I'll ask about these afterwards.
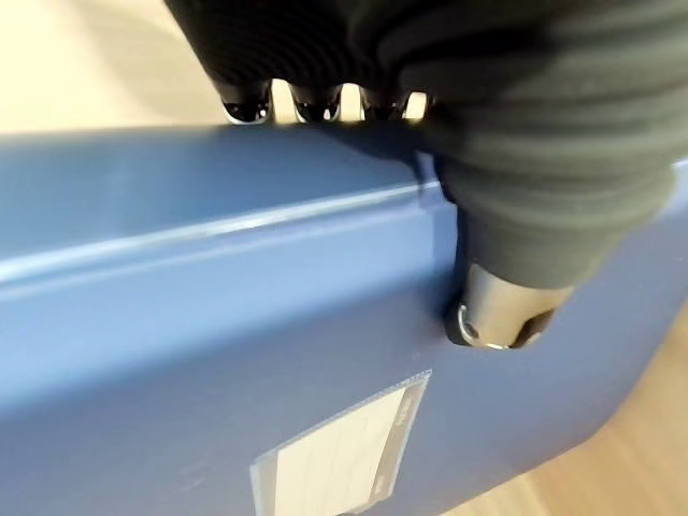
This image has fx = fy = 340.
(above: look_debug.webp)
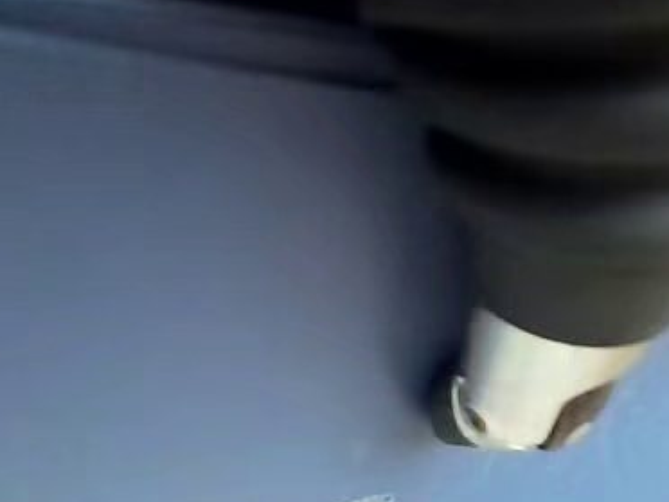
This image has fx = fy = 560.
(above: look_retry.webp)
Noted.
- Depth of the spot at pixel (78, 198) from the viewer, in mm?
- 73 mm
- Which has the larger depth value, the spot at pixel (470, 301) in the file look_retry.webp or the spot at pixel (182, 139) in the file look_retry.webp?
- The spot at pixel (470, 301) in the file look_retry.webp
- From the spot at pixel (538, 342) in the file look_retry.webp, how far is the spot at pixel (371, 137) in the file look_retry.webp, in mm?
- 40 mm
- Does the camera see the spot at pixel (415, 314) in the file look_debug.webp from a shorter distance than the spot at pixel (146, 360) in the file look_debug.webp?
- No
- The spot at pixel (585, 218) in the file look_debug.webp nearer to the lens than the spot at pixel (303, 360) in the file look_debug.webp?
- Yes
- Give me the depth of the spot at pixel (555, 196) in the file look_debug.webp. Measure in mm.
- 60 mm
